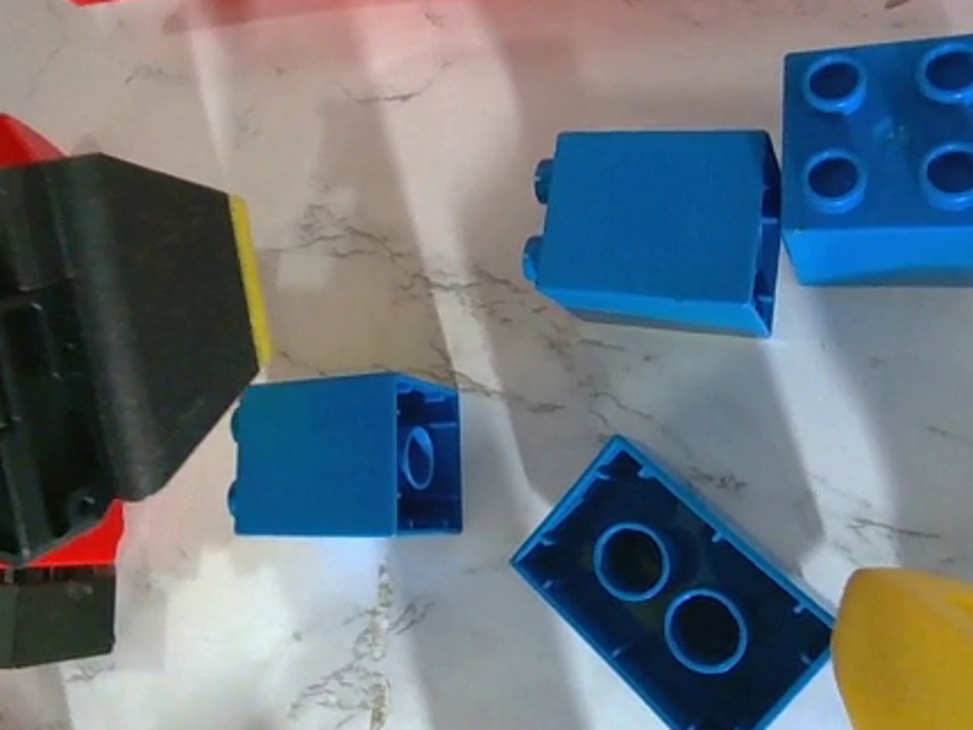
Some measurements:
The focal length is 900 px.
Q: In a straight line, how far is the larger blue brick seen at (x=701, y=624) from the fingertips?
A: 8.2cm.
